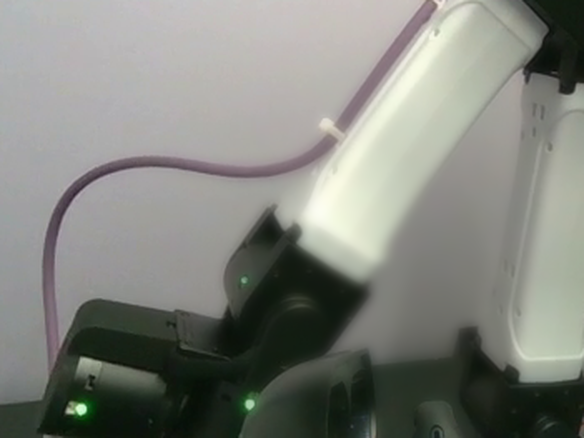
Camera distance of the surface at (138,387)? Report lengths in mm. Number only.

403

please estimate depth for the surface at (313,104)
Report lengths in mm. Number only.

765

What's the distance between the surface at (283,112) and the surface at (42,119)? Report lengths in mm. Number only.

246

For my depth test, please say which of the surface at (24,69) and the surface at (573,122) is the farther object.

surface at (24,69)

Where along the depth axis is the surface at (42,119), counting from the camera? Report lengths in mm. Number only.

807

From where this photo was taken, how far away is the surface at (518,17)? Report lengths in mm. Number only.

374

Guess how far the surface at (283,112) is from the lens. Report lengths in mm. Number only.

772

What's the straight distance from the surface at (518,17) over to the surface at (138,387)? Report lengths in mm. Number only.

280

